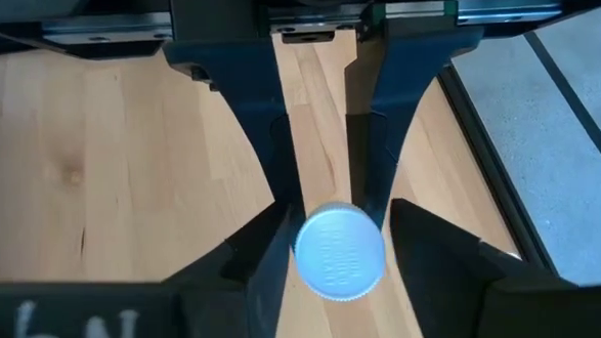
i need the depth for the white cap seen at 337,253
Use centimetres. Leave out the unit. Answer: 9.1
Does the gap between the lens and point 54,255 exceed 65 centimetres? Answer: Nope
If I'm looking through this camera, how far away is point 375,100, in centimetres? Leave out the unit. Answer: 10.2
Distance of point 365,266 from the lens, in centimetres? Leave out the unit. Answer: 9.2
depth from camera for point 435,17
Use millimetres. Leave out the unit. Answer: 94
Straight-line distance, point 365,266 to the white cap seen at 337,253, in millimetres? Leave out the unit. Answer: 9
